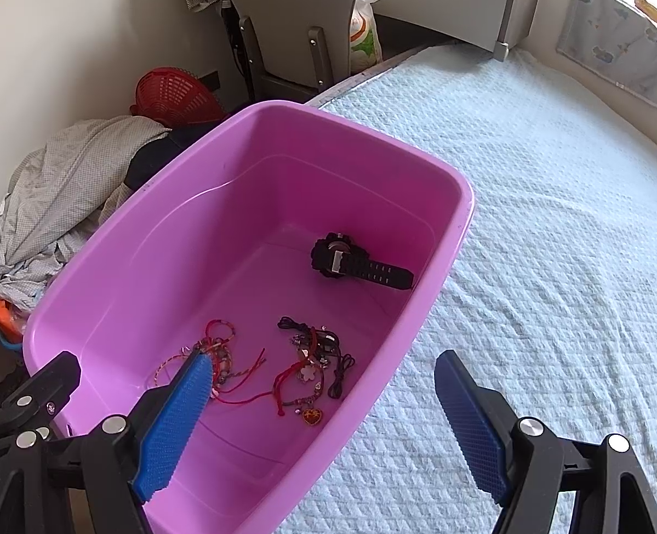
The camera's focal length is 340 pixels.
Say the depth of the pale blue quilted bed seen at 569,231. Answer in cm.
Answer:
about 47.1 cm
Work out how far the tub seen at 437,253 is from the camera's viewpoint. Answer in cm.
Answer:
about 22.9 cm
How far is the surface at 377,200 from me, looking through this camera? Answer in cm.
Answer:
about 35.1 cm
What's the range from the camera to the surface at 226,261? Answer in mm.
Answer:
about 412 mm
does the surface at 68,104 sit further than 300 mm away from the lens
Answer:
yes
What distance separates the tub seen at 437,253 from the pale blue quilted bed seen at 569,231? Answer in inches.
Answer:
about 16.5 in
